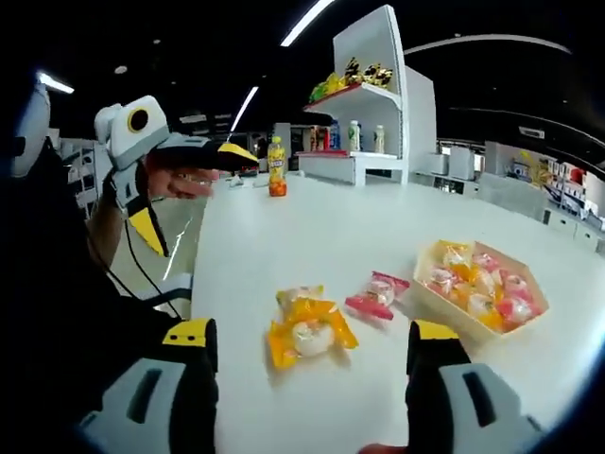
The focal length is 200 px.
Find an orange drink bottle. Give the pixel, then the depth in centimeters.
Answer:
(275, 166), 67.1 centimeters

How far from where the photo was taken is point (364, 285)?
22.8cm

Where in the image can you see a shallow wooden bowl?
[482,286]

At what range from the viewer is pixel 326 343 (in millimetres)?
135

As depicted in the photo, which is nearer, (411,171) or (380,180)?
(380,180)

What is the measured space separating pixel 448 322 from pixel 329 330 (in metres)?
0.119

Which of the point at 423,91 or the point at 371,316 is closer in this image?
the point at 371,316

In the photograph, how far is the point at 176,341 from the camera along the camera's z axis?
0.215 feet

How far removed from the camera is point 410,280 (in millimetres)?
230

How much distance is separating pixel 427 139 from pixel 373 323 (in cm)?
340.6

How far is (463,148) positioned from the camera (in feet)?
5.566

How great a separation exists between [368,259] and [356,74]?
3.274ft

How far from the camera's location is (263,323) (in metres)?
0.174

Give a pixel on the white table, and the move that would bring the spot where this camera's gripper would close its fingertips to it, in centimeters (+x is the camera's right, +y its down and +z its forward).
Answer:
(311, 227), offset (-1.1, -5.6, 28.7)

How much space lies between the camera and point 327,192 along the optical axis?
0.782 meters

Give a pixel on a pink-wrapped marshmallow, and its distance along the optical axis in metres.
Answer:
(376, 294), 0.176 metres

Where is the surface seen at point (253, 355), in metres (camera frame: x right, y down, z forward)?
(-0.048, 0.106, 0.137)

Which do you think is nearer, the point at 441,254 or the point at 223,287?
the point at 223,287

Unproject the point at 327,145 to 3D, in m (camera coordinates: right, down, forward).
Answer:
(0.115, -0.578, 1.306)

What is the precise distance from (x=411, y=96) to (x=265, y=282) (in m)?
3.271

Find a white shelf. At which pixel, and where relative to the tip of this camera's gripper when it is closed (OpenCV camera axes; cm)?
(363, 113), offset (32.8, -79.5, 98.3)

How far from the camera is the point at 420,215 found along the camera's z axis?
493mm
